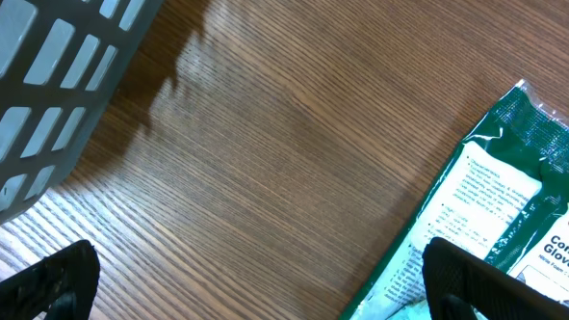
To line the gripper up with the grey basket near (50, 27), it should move 8.4 centimetres left and 6.1 centimetres up.
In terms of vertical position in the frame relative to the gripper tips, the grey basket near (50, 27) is further up.
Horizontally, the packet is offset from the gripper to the right.
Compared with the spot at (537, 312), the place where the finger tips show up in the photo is higher.
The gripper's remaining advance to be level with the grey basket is 6.2 centimetres.
